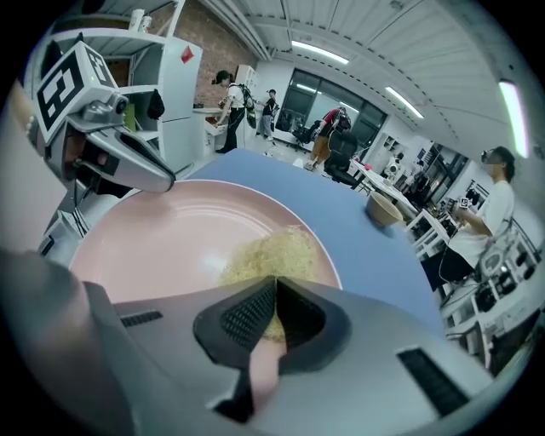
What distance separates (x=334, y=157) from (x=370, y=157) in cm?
300.1

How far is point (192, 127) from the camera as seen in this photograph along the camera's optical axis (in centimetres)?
127.4

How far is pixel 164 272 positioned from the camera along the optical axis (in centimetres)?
9.5

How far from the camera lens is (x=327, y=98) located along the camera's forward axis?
2.997 metres

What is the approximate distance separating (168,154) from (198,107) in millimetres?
1352

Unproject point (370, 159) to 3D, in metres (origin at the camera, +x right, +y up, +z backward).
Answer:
(3.112, 1.789, -3.505)

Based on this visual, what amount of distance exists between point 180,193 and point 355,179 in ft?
7.442

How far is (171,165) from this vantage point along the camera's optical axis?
1.154 meters

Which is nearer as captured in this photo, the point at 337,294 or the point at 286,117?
the point at 337,294

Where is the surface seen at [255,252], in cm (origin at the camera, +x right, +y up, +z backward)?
(-2.1, -4.0, -12.6)

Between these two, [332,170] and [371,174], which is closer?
[371,174]

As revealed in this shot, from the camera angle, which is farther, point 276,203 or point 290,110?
point 290,110

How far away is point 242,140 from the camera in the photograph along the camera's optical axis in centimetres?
215.6

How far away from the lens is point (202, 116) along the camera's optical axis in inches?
54.32

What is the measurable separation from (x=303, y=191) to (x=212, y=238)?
0.705 feet

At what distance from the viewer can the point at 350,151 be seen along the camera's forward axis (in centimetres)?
186.1

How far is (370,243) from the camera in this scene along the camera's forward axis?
0.224 meters

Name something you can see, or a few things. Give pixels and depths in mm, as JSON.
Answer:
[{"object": "coarse yellow sponge", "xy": [272, 251], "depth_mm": 123}]
